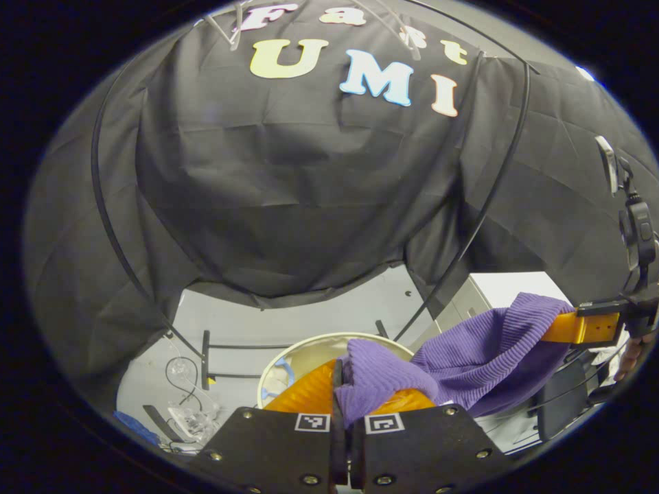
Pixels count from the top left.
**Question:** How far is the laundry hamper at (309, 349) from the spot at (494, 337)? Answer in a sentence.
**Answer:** It comes to 43.1 cm.

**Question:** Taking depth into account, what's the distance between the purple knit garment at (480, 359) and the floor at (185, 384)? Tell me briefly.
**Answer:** Somewhere around 98.5 cm.

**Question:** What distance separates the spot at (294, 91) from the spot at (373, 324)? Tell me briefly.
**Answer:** Around 121.9 cm, point to point.

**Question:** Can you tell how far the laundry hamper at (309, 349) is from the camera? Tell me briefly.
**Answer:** 47.4 cm.

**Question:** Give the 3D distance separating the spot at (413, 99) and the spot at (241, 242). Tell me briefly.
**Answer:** Best guess: 109.9 cm.

